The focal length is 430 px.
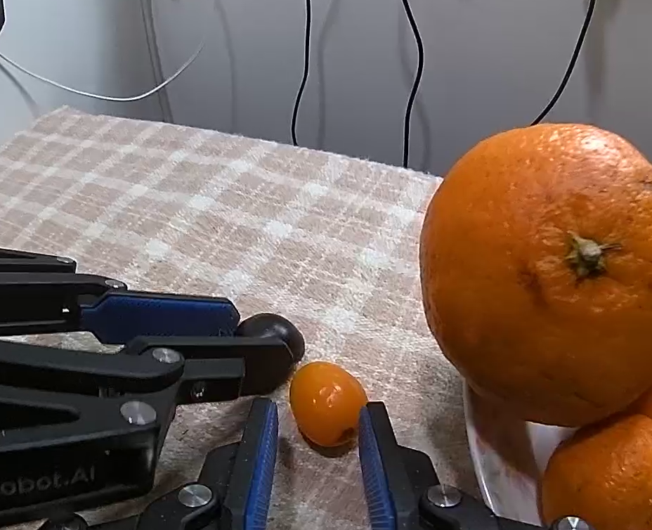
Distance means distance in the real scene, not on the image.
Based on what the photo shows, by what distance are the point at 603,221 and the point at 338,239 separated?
0.465 feet

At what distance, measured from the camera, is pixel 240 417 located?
0.140 m

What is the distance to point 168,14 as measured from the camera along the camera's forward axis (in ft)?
1.388

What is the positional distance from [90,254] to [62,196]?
72 mm

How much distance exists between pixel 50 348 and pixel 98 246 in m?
0.139

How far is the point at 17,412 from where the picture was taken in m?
0.059

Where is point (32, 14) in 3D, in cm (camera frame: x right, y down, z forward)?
(-27.5, -25.0, 29.2)

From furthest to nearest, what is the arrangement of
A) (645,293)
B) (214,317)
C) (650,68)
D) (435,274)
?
(650,68), (214,317), (435,274), (645,293)

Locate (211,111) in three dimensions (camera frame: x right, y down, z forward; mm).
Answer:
(-140, -193, 501)

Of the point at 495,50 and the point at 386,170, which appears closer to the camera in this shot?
the point at 386,170

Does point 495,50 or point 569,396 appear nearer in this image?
point 569,396

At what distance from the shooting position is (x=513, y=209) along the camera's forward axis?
79mm

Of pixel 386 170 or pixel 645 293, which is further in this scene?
pixel 386 170

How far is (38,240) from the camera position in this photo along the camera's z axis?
20.8 cm

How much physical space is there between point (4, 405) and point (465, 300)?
0.091m

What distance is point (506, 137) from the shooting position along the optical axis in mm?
92

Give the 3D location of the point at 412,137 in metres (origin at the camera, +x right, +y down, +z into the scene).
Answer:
(0.089, -0.132, 0.427)

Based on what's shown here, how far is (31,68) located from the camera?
31.7 centimetres

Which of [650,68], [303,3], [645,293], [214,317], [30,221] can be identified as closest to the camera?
[645,293]

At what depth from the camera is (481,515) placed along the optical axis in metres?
0.069

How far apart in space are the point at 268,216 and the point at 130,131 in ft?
0.532

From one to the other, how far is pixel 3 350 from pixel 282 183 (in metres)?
0.183

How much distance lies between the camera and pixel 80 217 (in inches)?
8.66
